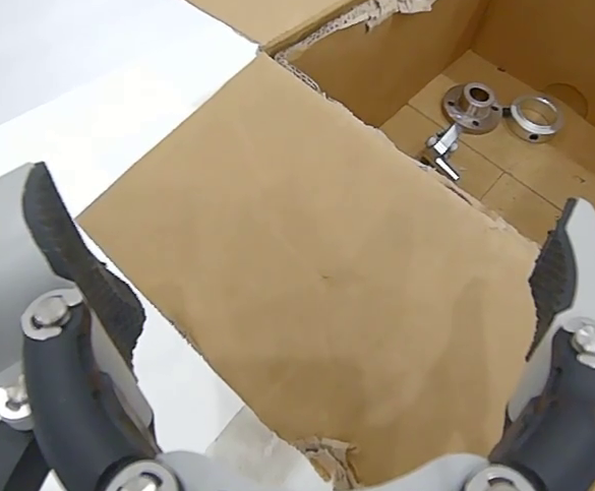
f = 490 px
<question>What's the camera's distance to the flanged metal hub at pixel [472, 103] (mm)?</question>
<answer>The depth is 425 millimetres.</answer>
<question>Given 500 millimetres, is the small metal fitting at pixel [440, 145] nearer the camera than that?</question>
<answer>yes</answer>
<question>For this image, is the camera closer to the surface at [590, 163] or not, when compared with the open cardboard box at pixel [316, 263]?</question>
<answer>no</answer>
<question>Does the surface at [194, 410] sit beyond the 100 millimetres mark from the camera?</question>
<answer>yes</answer>
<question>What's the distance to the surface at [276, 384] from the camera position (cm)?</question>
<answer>The camera is 18.7 centimetres from the surface at [276, 384].</answer>
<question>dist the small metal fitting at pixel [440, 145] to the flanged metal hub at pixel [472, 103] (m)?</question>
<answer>0.069 metres</answer>
